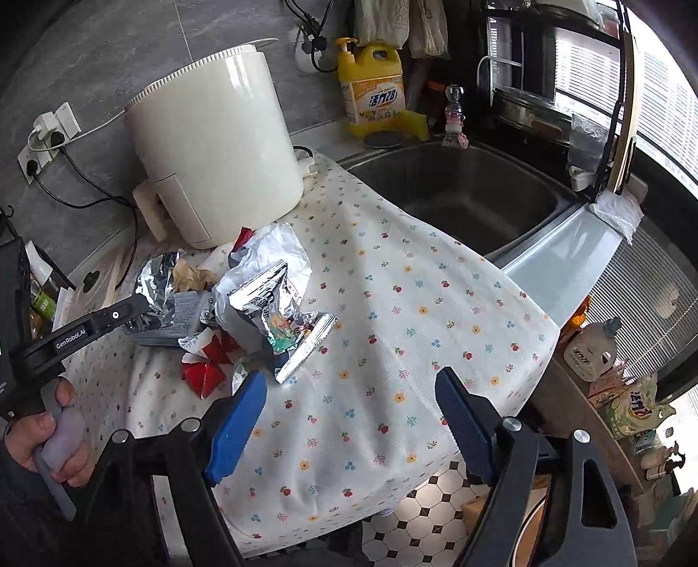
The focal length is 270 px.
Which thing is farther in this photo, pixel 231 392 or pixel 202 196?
pixel 202 196

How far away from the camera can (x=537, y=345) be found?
7.56 inches

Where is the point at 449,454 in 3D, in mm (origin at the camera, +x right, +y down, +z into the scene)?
(86, 144, 183)

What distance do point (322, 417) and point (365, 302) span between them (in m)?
0.105

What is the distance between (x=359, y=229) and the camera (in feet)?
0.978

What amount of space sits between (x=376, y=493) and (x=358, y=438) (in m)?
0.051

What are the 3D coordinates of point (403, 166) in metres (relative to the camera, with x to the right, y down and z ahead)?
(0.110, -0.241, 0.510)

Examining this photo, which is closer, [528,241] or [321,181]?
[528,241]

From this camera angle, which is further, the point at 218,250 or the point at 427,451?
the point at 218,250

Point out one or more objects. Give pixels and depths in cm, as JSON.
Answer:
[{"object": "floor", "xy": [415, 525], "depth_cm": 68.2}, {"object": "yellow detergent bottle", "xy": [375, 89], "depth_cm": 45.4}, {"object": "foil snack bag", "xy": [275, 308], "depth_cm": 20.8}, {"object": "sink", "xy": [462, 191], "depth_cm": 53.2}]

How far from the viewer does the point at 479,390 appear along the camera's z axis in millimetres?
179

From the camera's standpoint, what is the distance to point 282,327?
207 mm

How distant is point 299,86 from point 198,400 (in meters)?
0.577

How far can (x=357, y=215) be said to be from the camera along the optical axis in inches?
12.44

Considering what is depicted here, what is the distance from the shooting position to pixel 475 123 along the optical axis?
0.459 metres

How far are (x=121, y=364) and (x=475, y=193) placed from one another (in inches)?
27.52

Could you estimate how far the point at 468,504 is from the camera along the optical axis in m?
0.659

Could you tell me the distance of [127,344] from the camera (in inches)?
10.72
